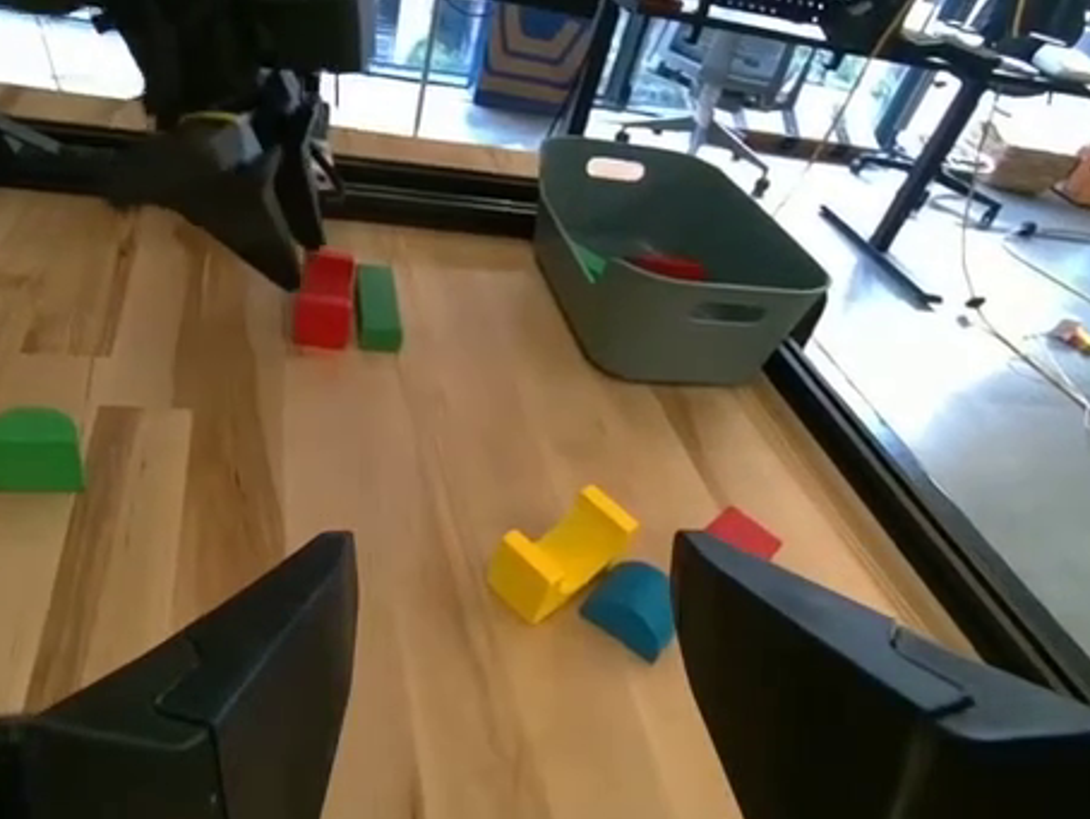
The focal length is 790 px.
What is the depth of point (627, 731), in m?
0.30
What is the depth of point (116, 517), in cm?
32.7
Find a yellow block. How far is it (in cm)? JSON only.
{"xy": [543, 570], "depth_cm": 31.2}
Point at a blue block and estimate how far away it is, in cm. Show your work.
Location: (630, 608)
Edge pixels: (616, 637), (662, 572)
Apparent size = √((662 - 616)² + (637 - 572)²) = 80 px
Actual size ≈ 3.4 cm
Depth = focal length · actual size / apparent size = 790 · 3.4 / 80 = 33.6 cm
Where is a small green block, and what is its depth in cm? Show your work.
Location: (27, 438)
Edge pixels: (28, 409), (28, 491)
Apparent size = 491 - 409 = 82 px
Actual size ≈ 3.4 cm
Depth = focal length · actual size / apparent size = 790 · 3.4 / 82 = 32.8 cm
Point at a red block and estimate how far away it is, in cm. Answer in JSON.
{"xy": [325, 315], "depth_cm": 43.4}
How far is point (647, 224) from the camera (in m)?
0.61
